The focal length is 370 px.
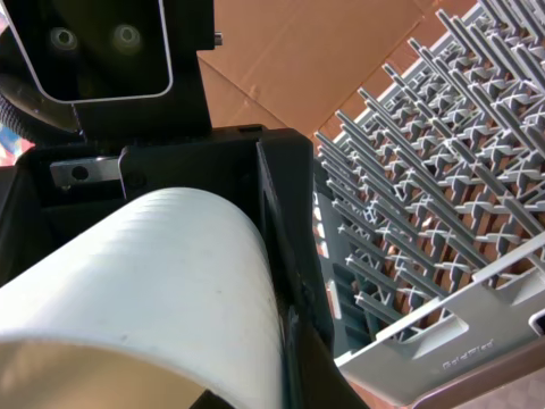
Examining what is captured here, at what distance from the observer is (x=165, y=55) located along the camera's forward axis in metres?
0.12

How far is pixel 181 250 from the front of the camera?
0.08 m

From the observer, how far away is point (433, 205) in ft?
1.20

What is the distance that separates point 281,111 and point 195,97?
0.73 meters

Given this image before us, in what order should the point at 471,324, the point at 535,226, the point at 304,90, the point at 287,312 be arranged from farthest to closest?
the point at 304,90
the point at 535,226
the point at 471,324
the point at 287,312

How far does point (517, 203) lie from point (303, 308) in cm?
29.8

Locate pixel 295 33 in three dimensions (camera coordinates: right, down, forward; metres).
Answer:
(0.048, -0.355, 0.762)

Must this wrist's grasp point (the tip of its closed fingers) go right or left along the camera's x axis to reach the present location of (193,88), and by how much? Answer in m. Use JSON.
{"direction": "left", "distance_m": 0.029}

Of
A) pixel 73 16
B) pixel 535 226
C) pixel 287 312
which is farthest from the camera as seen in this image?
pixel 535 226

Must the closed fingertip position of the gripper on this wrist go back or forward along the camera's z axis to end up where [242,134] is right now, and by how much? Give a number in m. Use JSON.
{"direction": "forward", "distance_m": 0.048}

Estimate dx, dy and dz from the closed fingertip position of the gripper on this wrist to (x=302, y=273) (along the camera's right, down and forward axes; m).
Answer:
(0.008, -0.016, 0.006)

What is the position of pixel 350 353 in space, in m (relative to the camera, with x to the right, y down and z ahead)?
(0.069, 0.133, 0.328)

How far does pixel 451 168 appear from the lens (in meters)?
0.46

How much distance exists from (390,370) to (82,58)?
0.34 meters

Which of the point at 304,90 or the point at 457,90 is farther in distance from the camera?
the point at 304,90

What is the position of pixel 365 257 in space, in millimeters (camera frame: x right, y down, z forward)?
(125, 72, 499)

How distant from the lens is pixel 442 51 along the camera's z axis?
608 millimetres

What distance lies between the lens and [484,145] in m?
0.44

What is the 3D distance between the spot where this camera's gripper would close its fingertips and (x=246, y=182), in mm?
64

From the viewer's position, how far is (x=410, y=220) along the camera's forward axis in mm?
495

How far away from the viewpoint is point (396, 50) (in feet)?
2.47

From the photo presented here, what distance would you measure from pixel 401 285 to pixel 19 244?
40.3 centimetres

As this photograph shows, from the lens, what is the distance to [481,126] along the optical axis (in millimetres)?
452

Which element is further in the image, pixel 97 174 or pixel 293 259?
pixel 97 174

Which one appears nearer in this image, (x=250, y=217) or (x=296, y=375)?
(x=296, y=375)

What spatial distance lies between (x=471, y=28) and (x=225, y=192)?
0.50 metres

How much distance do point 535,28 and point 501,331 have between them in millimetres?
391
